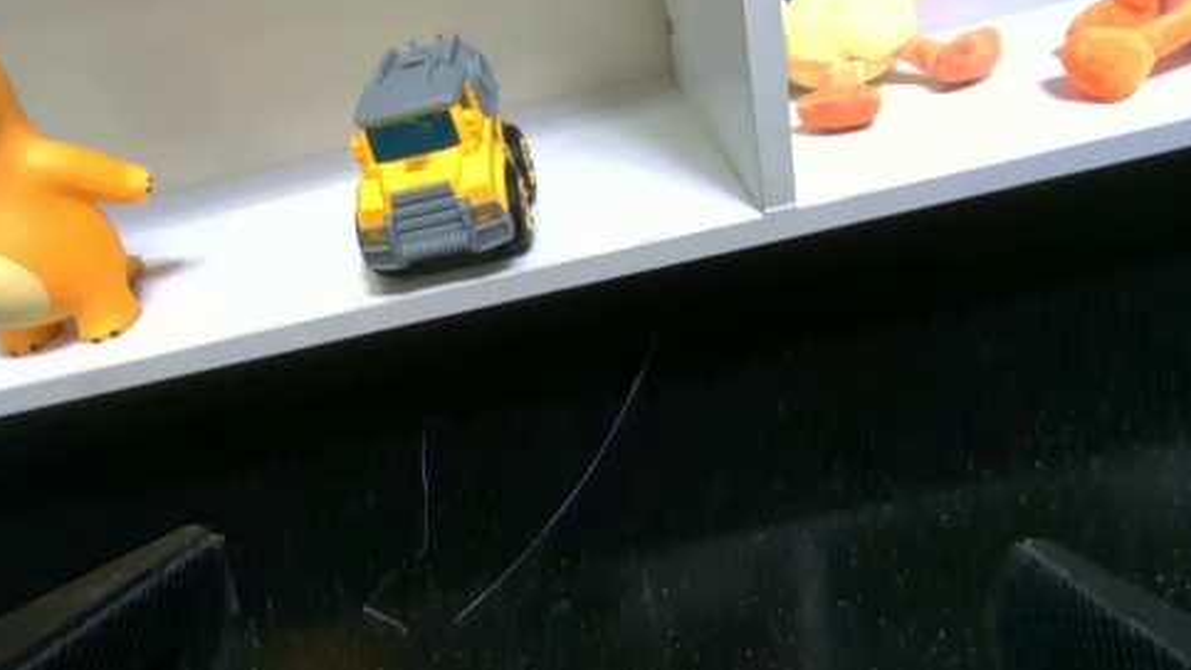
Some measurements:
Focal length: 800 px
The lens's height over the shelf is 14.3 cm.
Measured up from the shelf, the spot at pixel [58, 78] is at 7.5 cm.
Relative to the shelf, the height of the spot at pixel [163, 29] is 8.5 cm.
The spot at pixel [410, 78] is 6.7 cm above the shelf.
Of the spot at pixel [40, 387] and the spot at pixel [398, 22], the spot at pixel [40, 387] is lower.
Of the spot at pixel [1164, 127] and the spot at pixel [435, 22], the spot at pixel [1164, 127] is lower.
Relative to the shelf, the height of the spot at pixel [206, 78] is 5.6 cm.
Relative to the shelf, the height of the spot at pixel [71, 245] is 4.0 cm.
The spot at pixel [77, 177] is 6.2 cm above the shelf.
